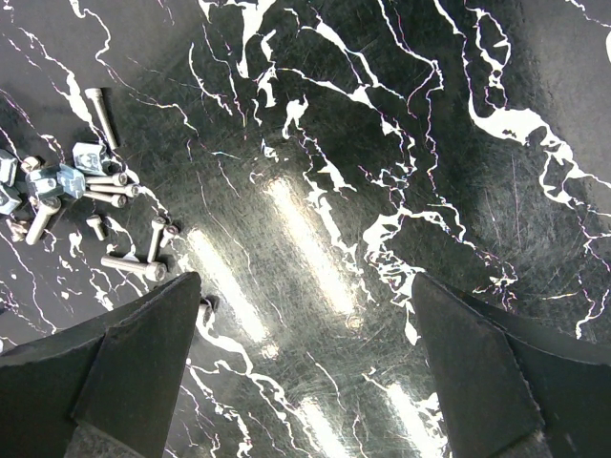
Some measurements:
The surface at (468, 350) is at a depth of 9.9 cm.
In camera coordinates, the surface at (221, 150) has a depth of 21.1 cm.
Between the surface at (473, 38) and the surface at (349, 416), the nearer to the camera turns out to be the surface at (473, 38).
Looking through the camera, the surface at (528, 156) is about 17.3 cm away.
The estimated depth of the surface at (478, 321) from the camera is 9.3 cm.
